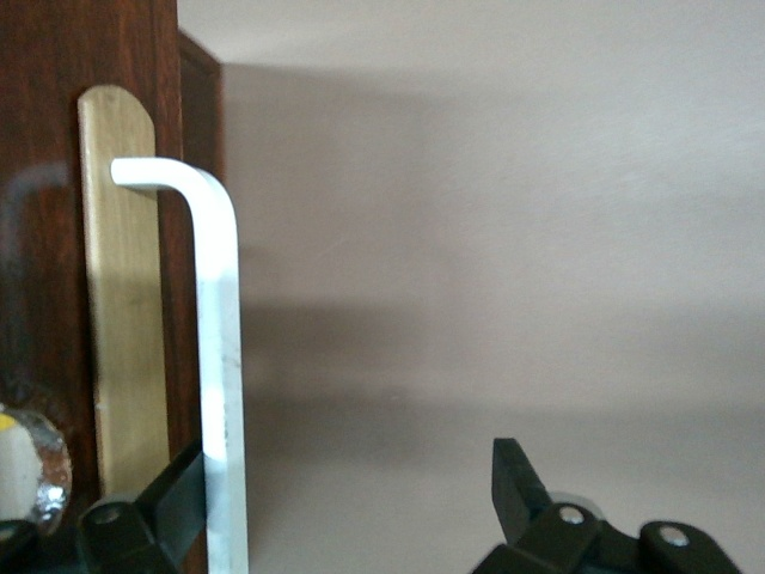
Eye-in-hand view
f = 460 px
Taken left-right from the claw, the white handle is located 3.4 cm left.
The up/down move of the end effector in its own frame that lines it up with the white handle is 7.5 cm up.
